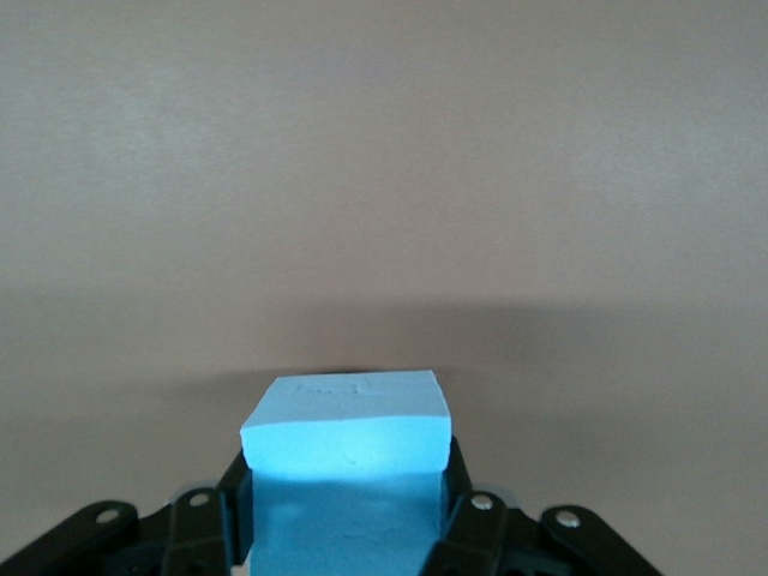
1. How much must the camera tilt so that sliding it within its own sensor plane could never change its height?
8°
